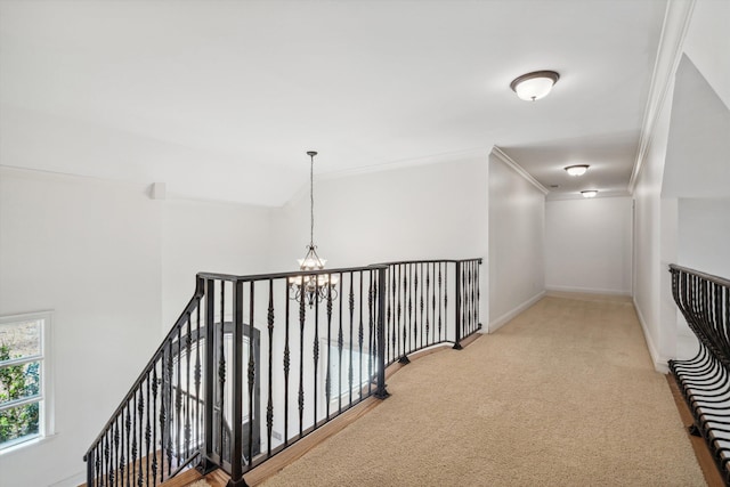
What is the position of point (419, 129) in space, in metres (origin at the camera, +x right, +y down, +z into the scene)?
(0.57, -1.21, 3.77)

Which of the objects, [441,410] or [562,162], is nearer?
[441,410]

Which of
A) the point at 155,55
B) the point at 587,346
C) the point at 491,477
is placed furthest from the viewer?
the point at 587,346

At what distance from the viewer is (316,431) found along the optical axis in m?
2.04

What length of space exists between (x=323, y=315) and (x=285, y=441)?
4.52 m

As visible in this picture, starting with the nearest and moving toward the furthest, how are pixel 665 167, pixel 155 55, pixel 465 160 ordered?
pixel 155 55
pixel 665 167
pixel 465 160

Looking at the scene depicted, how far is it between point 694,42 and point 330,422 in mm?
2781

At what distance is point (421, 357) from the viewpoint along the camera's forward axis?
11.1 ft

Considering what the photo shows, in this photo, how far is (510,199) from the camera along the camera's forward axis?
524 centimetres

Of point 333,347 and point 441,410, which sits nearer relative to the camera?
point 441,410

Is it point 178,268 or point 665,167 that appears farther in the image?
point 178,268

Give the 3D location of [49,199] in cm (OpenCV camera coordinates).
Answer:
(-366, -52, 413)

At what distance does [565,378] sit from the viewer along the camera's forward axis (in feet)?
9.47

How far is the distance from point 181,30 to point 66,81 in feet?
4.32

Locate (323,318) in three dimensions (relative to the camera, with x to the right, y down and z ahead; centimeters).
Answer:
(-74, 134, 636)

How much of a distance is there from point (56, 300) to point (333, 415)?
394 centimetres

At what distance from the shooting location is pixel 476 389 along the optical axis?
2652 millimetres

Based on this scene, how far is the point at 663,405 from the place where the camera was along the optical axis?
2381mm

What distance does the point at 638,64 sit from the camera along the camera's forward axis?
94.3 inches

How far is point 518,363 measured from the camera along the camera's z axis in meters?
3.26

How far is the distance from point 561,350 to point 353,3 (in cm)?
358

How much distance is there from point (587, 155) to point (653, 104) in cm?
187

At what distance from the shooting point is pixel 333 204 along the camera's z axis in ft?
19.8
